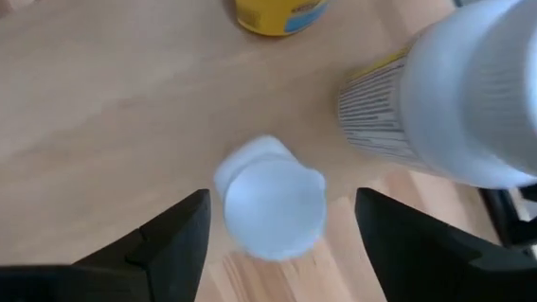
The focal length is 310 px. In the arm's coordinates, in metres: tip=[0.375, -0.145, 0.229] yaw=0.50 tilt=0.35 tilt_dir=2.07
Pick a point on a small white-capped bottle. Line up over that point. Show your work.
Small white-capped bottle: pixel (272, 204)
Going straight down, the gripper lands at: (287, 198)
Offset right in the image ≈ -0.005 m
Offset up in the image ≈ -0.002 m
Image right, in the arm's axes = (cos(yaw), sin(yaw)) = (cos(0.50), sin(0.50)) = (0.878, 0.479)
Image up, in the arm's axes = (-sin(yaw), cos(yaw)) = (-0.479, 0.878)
Move = offset right * image right + offset up * image up = -0.005 * (0.878, 0.479) + (-0.002) * (-0.479, 0.878) = (-0.003, -0.004) m
Goal = tip + move = (0.375, -0.145) + (-0.003, -0.004) = (0.372, -0.149) m
Distance to move = sqrt((-0.003)^2 + (-0.004)^2) = 0.005 m
Lined up before moving (within 0.02 m)? 0.005 < 0.02, so yes
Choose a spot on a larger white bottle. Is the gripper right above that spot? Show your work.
Larger white bottle: pixel (480, 91)
Going straight down, the gripper lands at: (287, 198)
Offset right in the image ≈ 0.050 m
Offset up in the image ≈ 0.034 m
Image right, in the arm's axes = (cos(yaw), sin(yaw)) = (cos(0.50), sin(0.50)) = (0.878, 0.479)
Image up, in the arm's axes = (-sin(yaw), cos(yaw)) = (-0.479, 0.878)
Move = offset right * image right + offset up * image up = 0.050 * (0.878, 0.479) + 0.034 * (-0.479, 0.878) = (0.028, 0.054) m
Goal = tip + move = (0.375, -0.145) + (0.028, 0.054) = (0.403, -0.091) m
Distance to move = sqrt(0.028^2 + 0.054^2) = 0.061 m
Lined up (within 0.02 m)? 0.061 >= 0.02, so no
